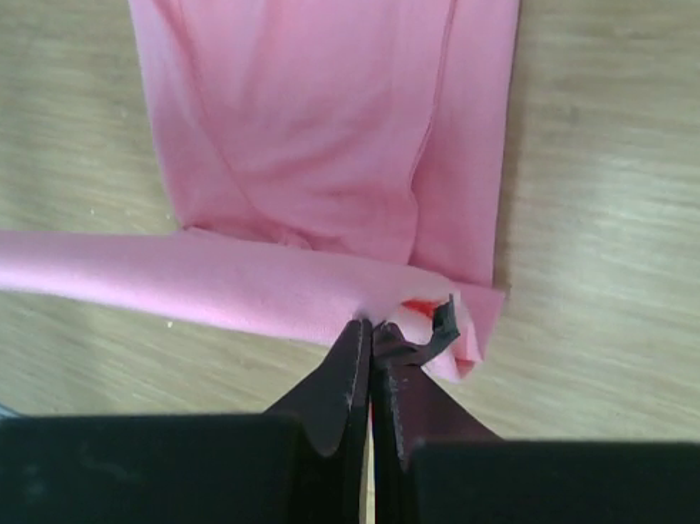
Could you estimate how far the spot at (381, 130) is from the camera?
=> 281 millimetres
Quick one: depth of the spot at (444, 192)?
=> 276 millimetres
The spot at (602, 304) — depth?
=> 260 millimetres
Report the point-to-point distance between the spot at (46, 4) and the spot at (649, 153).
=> 367 millimetres
